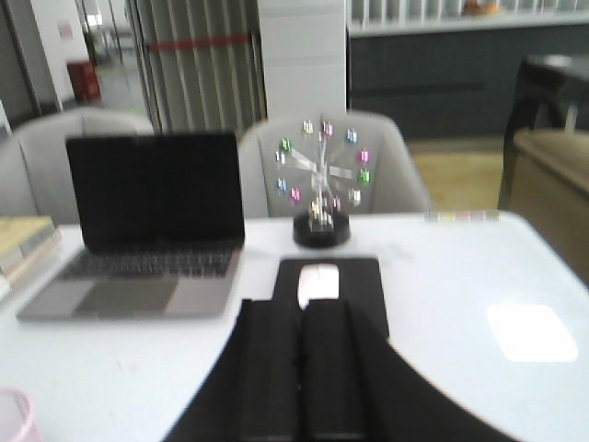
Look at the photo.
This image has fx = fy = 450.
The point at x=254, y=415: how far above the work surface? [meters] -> Its height is 0.351 m.
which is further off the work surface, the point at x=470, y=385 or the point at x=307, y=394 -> The point at x=307, y=394 is higher.
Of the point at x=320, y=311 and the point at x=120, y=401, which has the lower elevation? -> The point at x=120, y=401 is lower.
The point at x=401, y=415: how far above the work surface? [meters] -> It's 0.352 m up.
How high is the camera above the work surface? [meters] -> The camera is at 0.414 m.
